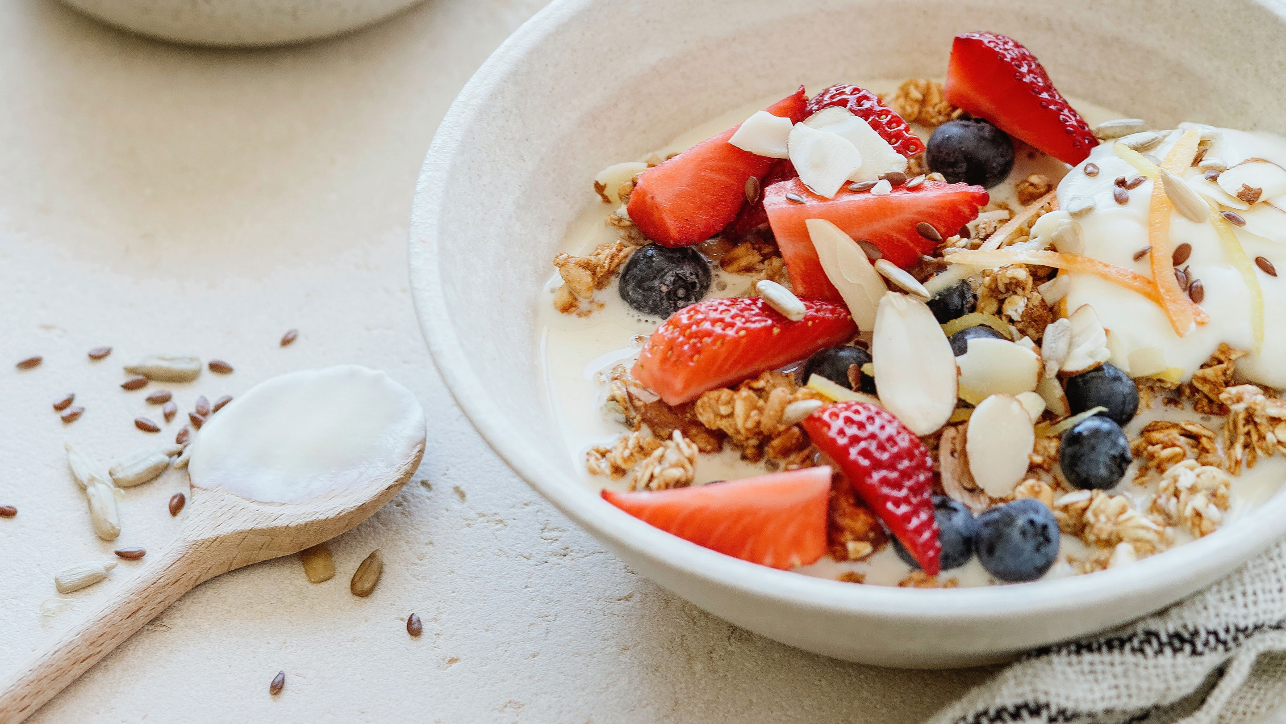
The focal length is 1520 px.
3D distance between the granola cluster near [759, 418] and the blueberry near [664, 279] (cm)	3.4
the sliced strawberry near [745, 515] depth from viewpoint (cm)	21.4
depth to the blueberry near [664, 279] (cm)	25.2
